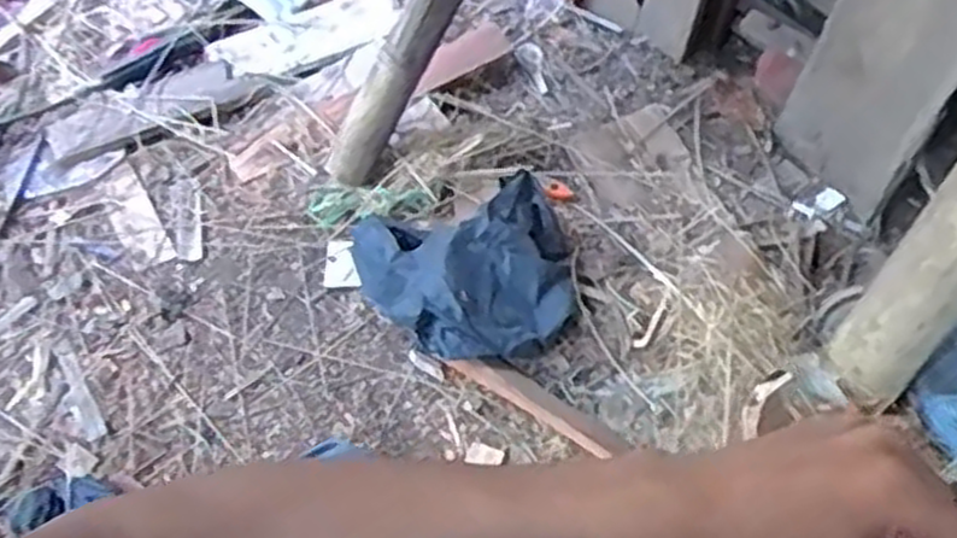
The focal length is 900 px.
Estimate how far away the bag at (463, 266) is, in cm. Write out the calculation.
Opposite edges: (364, 297), (565, 235)
Actual size ≈ 23.2 cm
Apparent size = sqrt((565 - 364)^2 + (297 - 235)^2) = 210 px
Depth = focal length * actual size / apparent size = 900 * 23.2 / 210 = 99.4 cm
